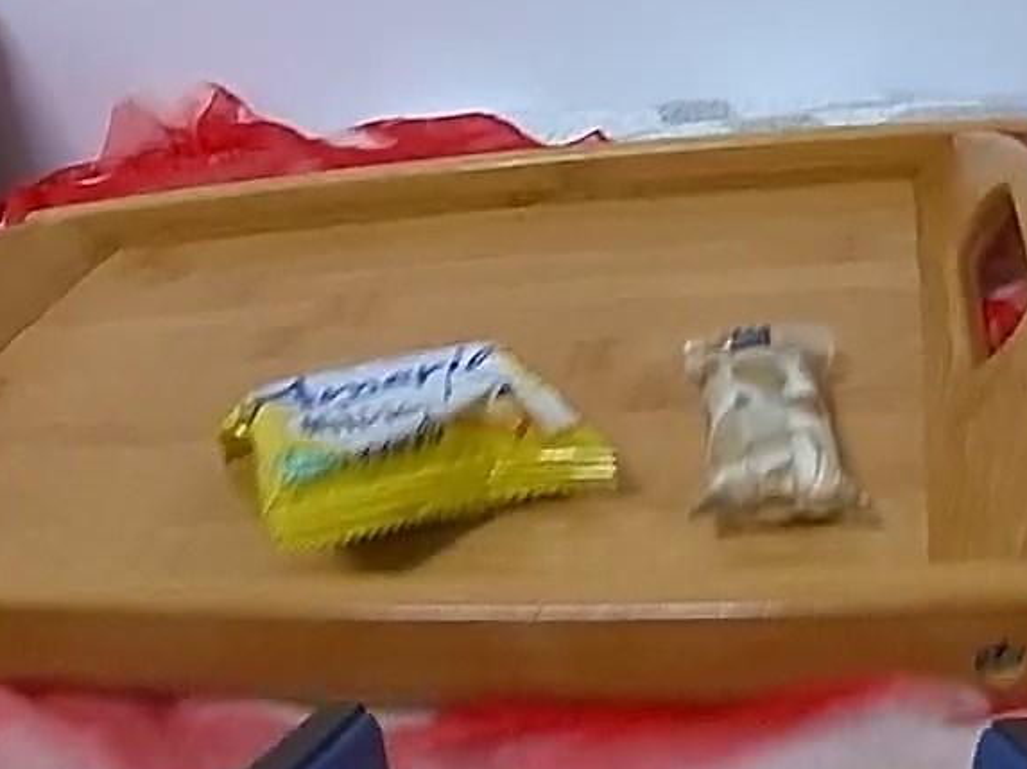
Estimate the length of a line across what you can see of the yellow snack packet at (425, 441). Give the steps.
True size ≈ 6.9 cm
Opposite edges: (243, 479), (573, 412)
Size in pixels = √((573 − 243)² + (479 − 412)²) = 337 px
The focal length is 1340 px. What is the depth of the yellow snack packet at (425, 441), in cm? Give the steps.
Depth = focal length × true size / size in pixels = 1340 × 6.9 / 337 = 27.4 cm
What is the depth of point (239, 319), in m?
0.40
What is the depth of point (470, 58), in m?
0.69
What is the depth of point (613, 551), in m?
0.26
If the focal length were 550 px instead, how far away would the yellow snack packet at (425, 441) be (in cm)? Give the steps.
Depth = focal length × true size / size in pixels = 550 × 6.9 / 337 = 11.3 cm
